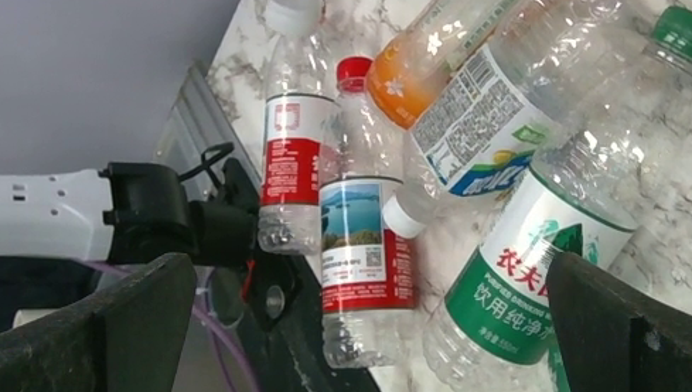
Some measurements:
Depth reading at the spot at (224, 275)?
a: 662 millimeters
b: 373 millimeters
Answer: a
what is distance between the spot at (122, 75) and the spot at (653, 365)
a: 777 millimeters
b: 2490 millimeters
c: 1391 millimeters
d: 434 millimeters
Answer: a
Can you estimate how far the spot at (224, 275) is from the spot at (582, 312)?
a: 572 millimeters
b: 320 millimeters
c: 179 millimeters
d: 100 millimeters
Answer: a
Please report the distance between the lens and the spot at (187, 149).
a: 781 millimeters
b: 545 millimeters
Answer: a
